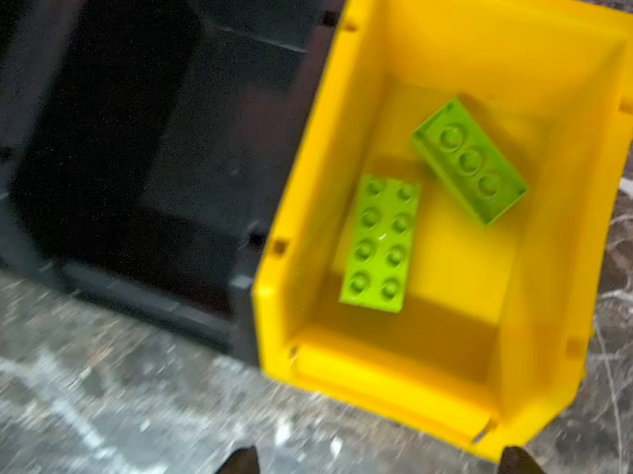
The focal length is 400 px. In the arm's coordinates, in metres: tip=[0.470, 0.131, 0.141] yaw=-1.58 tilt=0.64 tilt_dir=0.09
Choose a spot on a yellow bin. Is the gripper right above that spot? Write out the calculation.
Yellow bin: pixel (467, 365)
Where the gripper would land: (385, 394)
Gap right in the picture ≈ 0.043 m
Gap up in the picture ≈ 0.007 m
Picture right, in the arm's axes = (cos(yaw), sin(yaw)) = (cos(-1.58), sin(-1.58)) = (-0.009, -1.000)
Picture up, in the arm's axes = (-sin(yaw), cos(yaw)) = (1.000, -0.009)
Move = gap right · picture right + gap up · picture up = 0.043 · (-0.009, -1.000) + 0.007 · (1.000, -0.009) = (0.007, -0.043) m
Goal = tip + move = (0.470, 0.131) + (0.007, -0.043) = (0.477, 0.088) m
Length of the move = √(0.007² + (-0.043)²) = 0.044 m
Lined up (within 0.02 m)? 0.044 ≥ 0.02, so no
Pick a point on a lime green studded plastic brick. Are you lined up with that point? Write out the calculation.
Lime green studded plastic brick: pixel (455, 146)
Where the gripper would land: (385, 394)
Gap right in the picture ≈ 0.039 m
Gap up in the picture ≈ 0.117 m
Picture right, in the arm's axes = (cos(yaw), sin(yaw)) = (cos(-1.58), sin(-1.58)) = (-0.009, -1.000)
Picture up, in the arm's axes = (-sin(yaw), cos(yaw)) = (1.000, -0.009)
Move = gap right · picture right + gap up · picture up = 0.039 · (-0.009, -1.000) + 0.117 · (1.000, -0.009) = (0.117, -0.040) m
Goal = tip + move = (0.470, 0.131) + (0.117, -0.040) = (0.587, 0.091) m
Length of the move = √(0.117² + (-0.040)²) = 0.124 m
Lined up (within 0.02 m)? 0.124 ≥ 0.02, so no
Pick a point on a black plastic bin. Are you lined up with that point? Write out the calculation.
Black plastic bin: pixel (99, 50)
Where the gripper would land: (385, 394)
Gap right in the picture ≈ -0.128 m
Gap up in the picture ≈ 0.145 m
Picture right, in the arm's axes = (cos(yaw), sin(yaw)) = (cos(-1.58), sin(-1.58)) = (-0.009, -1.000)
Picture up, in the arm's axes = (-sin(yaw), cos(yaw)) = (1.000, -0.009)
Move = gap right · picture right + gap up · picture up = -0.128 · (-0.009, -1.000) + 0.145 · (1.000, -0.009) = (0.146, 0.127) m
Goal = tip + move = (0.470, 0.131) + (0.146, 0.127) = (0.616, 0.258) m
Length of the move = √(0.146² + 0.127²) = 0.194 m
Lined up (within 0.02 m)? 0.194 ≥ 0.02, so no
